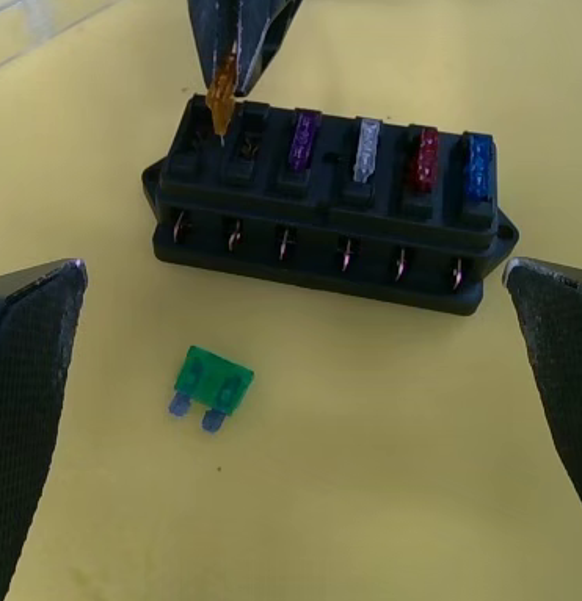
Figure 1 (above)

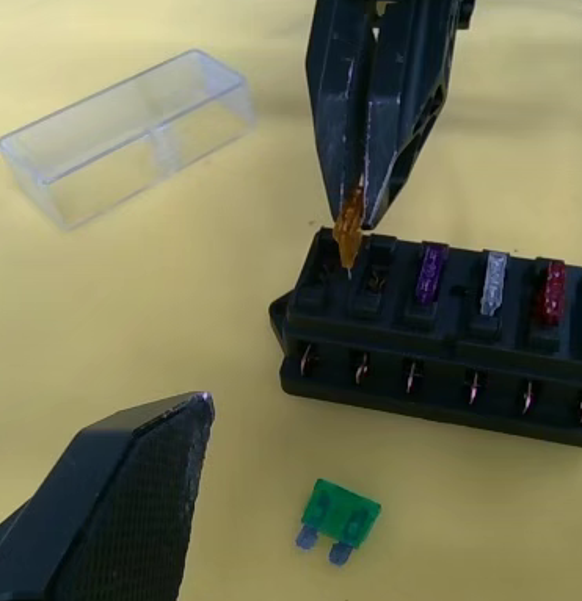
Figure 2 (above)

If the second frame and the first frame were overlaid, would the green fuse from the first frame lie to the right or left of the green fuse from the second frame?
Left.
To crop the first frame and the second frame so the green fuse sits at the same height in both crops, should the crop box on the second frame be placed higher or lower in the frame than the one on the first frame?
Lower.
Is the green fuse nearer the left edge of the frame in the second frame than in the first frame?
No.
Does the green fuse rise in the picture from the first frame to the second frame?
No.
